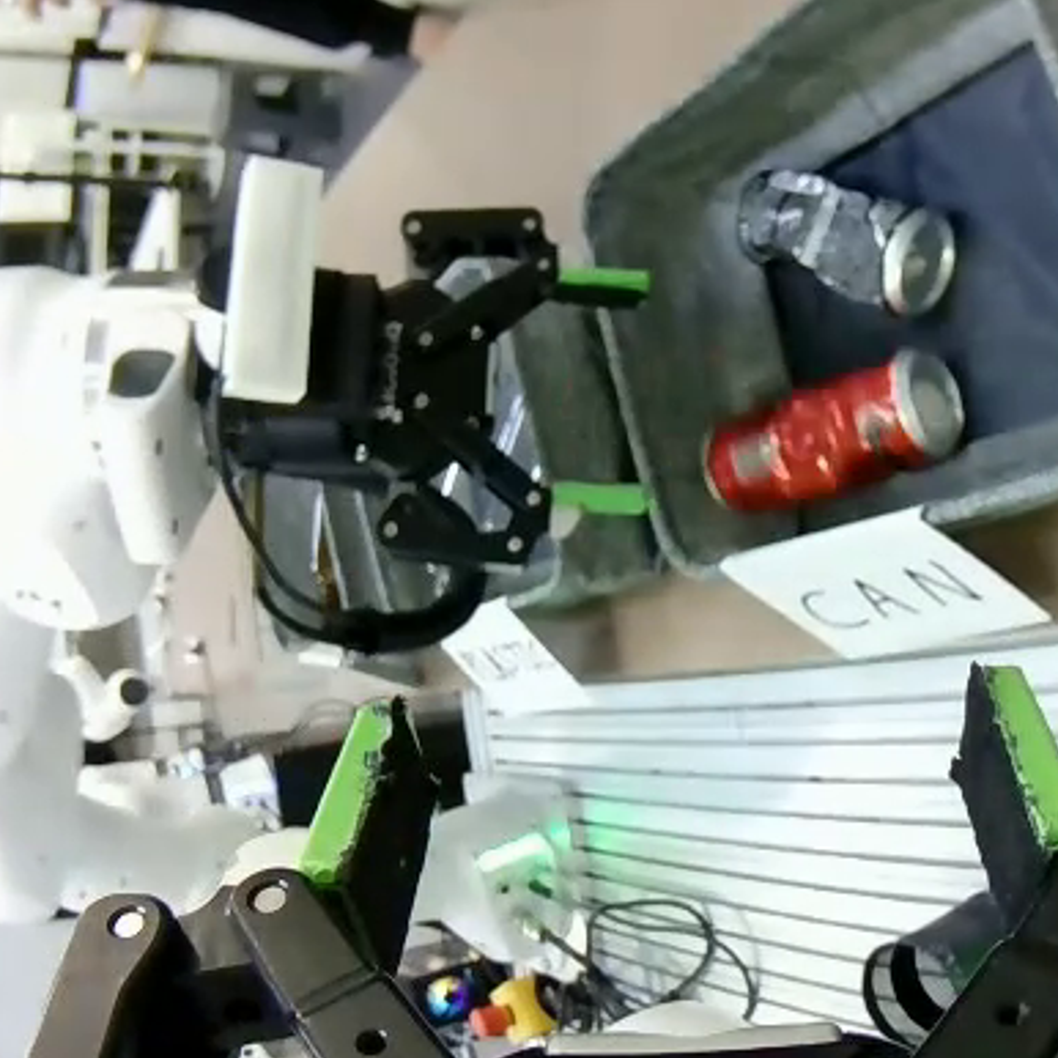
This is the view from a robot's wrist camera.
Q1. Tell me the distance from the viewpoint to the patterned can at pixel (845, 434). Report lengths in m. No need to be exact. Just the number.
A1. 0.46

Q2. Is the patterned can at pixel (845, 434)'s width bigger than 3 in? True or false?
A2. False.

